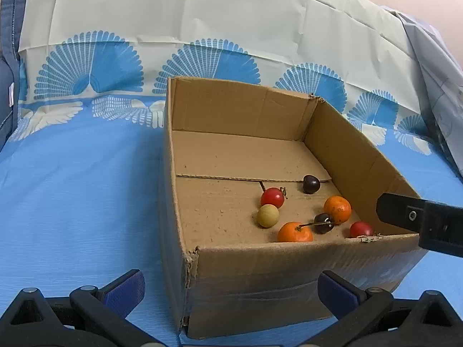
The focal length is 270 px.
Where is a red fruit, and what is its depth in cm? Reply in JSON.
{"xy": [273, 196], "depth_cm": 34.7}
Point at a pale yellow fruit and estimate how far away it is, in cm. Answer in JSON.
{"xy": [267, 216], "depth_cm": 32.1}
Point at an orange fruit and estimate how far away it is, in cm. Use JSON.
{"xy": [336, 205], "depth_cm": 34.0}
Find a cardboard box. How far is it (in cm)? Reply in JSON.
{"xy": [231, 136], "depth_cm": 48.2}
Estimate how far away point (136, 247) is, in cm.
30.2
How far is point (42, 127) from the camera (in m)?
0.45
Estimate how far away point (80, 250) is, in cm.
27.8
